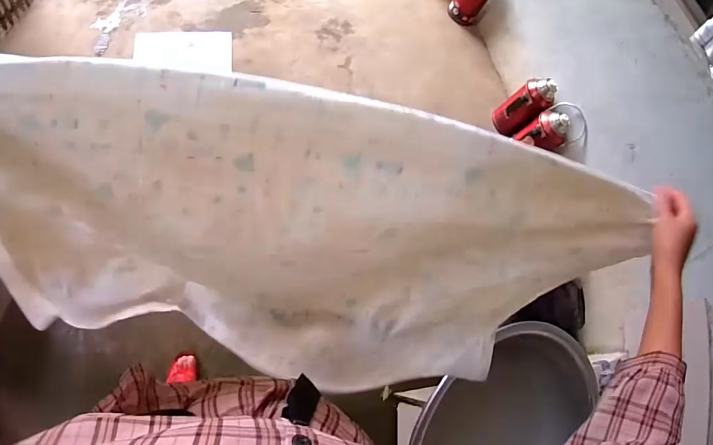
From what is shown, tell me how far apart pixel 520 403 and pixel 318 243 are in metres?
1.079

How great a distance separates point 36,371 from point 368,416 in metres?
1.187

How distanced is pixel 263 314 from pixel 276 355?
90 millimetres

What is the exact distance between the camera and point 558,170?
0.401 m

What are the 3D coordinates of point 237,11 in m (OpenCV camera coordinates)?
(-0.496, -0.969, 1.683)

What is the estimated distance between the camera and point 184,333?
1.168 meters

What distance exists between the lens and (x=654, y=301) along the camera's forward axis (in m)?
0.403

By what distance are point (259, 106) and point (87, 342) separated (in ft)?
3.825

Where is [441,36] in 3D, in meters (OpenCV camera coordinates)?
(0.461, -0.930, 1.948)

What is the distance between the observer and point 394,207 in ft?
1.332

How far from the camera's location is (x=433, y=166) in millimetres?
383

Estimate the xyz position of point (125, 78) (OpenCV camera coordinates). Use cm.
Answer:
(-17.6, -11.8, 28.1)

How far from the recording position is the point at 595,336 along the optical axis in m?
1.622

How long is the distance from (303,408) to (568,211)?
0.357 metres

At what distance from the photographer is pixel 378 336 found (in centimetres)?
66.8

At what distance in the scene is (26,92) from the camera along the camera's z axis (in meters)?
0.257

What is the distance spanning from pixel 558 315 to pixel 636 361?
3.797ft

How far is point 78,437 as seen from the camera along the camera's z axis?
192 millimetres
